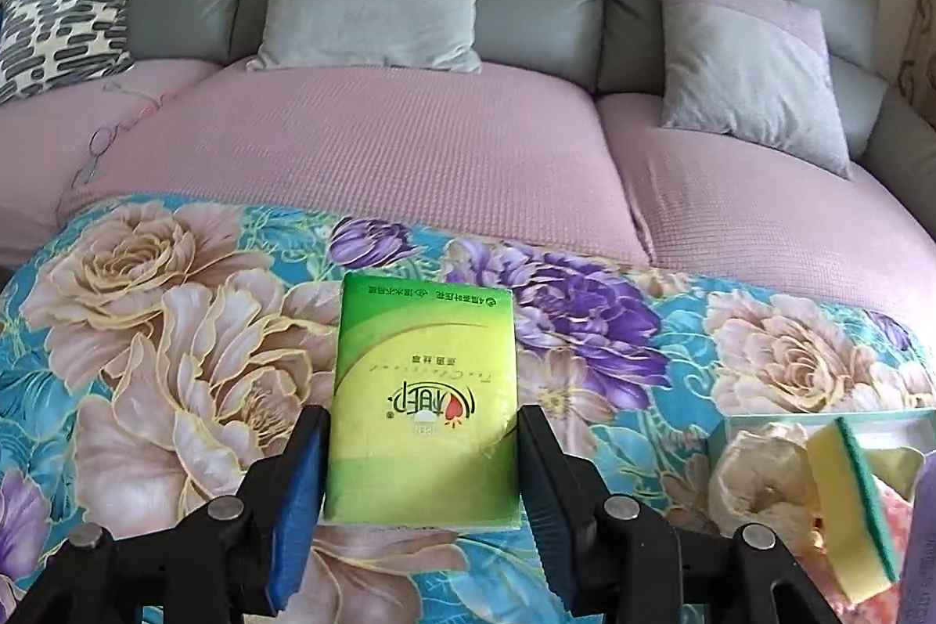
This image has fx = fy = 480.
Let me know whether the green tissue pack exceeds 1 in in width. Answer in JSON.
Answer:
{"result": true}
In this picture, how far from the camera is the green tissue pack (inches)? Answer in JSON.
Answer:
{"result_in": 4.2}
